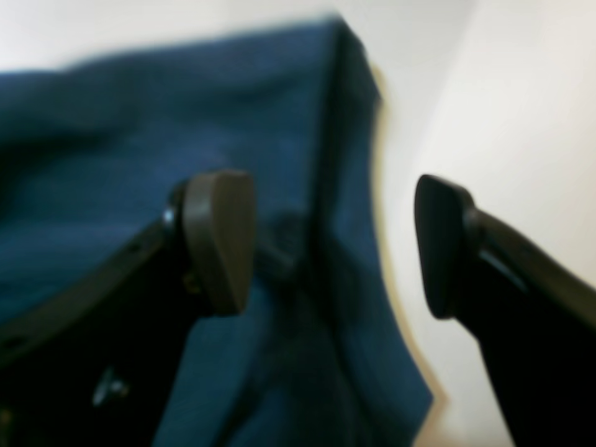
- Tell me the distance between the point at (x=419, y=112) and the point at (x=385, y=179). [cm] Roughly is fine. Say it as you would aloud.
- Four centimetres
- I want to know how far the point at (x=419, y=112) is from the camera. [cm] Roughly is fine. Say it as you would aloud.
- Sixteen centimetres
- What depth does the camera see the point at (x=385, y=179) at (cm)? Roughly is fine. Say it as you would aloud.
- Fifteen centimetres
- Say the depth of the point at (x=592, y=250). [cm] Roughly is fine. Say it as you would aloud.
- Sixteen centimetres
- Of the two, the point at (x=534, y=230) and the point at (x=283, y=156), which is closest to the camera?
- The point at (x=283, y=156)
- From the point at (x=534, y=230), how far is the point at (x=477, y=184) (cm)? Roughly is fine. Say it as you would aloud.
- Four centimetres
